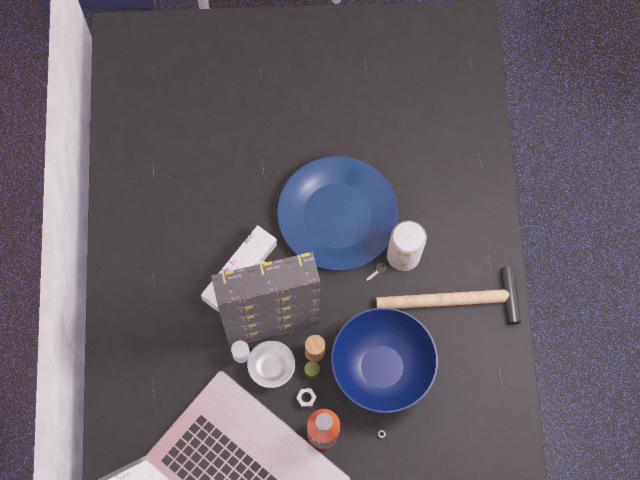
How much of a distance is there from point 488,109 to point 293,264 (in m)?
0.663

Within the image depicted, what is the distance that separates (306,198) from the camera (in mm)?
2194

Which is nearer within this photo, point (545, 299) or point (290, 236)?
point (290, 236)

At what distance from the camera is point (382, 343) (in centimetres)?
210.4

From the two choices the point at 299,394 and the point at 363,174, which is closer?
the point at 299,394

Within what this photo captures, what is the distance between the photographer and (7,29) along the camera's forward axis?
3.138 m

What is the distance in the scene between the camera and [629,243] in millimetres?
2963

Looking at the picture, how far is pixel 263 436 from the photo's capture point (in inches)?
80.29

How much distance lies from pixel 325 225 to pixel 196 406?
0.435 m

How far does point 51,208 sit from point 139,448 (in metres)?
0.472

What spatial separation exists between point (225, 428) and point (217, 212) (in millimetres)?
432

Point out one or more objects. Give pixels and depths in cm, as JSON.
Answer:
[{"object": "cylinder", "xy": [240, 351], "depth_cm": 205.1}, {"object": "bottle", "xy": [323, 428], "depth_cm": 191.8}]

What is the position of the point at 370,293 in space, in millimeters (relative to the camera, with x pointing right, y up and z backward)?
(98, -104, -2140)

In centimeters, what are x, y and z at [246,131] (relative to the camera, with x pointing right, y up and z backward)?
(-15.0, 22.2, -224.3)

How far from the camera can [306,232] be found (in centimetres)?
217.2

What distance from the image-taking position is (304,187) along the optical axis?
2.196 meters

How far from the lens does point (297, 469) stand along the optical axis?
6.632 ft
